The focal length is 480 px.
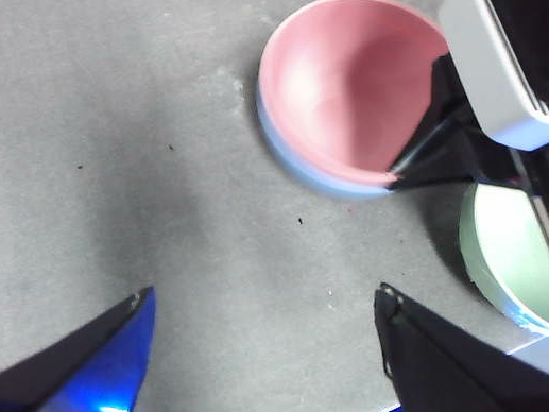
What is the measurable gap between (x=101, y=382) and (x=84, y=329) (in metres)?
0.012

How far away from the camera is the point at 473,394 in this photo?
84mm

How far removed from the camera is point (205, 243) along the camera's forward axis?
15.07 inches

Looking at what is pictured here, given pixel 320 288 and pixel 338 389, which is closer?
pixel 338 389

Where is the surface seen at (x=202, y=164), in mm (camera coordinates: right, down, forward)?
(-61, -36, 406)

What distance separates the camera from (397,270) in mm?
391

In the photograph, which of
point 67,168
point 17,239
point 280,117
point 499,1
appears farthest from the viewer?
point 67,168

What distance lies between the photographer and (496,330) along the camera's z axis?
0.383 m

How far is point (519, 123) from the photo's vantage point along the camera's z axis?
0.207 meters

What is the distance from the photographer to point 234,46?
1.476 feet

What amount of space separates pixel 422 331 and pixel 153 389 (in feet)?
0.943

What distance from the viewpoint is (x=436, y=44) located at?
37.1cm

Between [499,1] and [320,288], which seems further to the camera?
[320,288]

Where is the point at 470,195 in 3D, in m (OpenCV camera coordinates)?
(0.143, -0.007, 0.354)

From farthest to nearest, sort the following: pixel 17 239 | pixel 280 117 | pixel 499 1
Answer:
1. pixel 17 239
2. pixel 280 117
3. pixel 499 1

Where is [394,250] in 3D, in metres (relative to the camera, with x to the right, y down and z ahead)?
(0.098, 0.036, 0.397)

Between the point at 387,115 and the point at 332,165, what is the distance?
109 mm

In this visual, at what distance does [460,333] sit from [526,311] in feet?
0.805

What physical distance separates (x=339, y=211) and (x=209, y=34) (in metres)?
0.207

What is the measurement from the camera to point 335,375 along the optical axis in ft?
1.180

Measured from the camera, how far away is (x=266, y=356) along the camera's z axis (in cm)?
35.9

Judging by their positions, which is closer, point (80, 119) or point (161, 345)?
point (161, 345)

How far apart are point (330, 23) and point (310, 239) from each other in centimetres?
17.3
